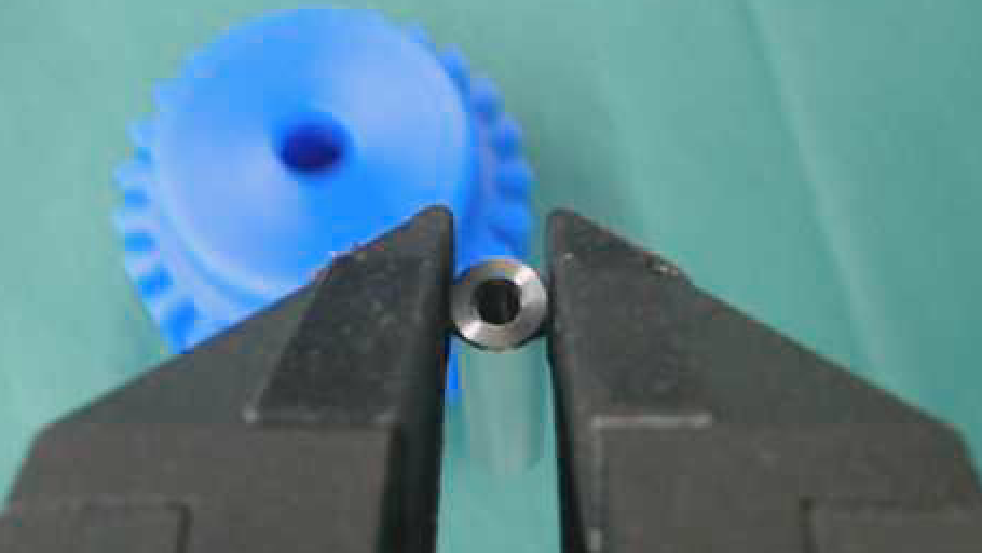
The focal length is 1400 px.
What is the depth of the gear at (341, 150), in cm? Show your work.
Real size ≈ 7.7 cm
Edges: (118, 210), (502, 108)
Size in pixels = √((502 - 118)² + (210 - 108)²) = 397 px
Distance = focal length × real size / size in pixels = 1400 × 7.7 / 397 = 27.2 cm
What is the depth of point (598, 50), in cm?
31.6
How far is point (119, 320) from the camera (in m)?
0.285
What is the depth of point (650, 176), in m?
0.302
